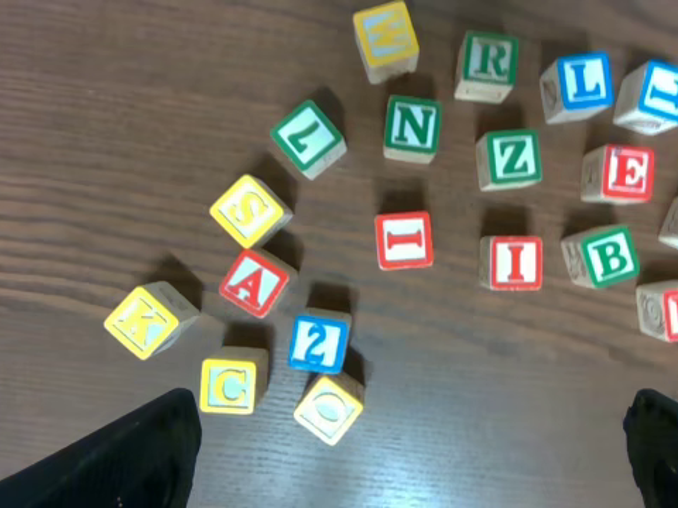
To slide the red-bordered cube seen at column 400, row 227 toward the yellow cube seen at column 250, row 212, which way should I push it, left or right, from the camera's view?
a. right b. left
b. left
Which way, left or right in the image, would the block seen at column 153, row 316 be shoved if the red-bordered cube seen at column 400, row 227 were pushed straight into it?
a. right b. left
b. left
